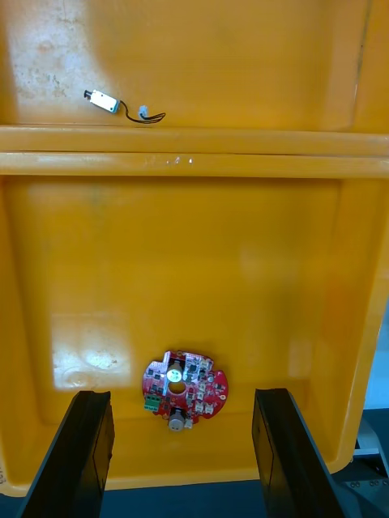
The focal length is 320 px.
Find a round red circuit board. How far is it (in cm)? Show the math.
Location: (195, 380)
Edges: (143, 391), (227, 391)
Span in the image = 227 − 143 = 84 px
Actual span ≈ 9.0 cm
Depth = focal length × actual span ÷ span in the image = 320 × 9.0 ÷ 84 = 34.3 cm
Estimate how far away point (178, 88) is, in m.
0.26
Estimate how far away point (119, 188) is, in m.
0.28
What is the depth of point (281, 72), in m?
0.26
